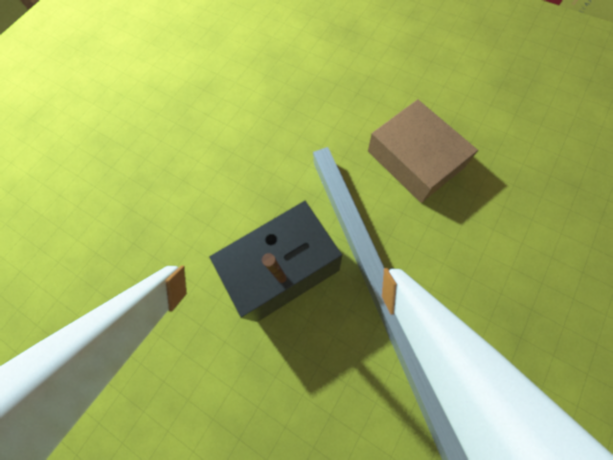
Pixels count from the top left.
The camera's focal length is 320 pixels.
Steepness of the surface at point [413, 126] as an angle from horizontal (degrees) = 0
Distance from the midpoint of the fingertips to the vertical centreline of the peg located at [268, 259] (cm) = 2.2
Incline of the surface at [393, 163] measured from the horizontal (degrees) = 90
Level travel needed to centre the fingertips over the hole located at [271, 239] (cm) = 5.2
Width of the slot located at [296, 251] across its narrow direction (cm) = 0.5
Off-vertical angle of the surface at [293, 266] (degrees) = 90
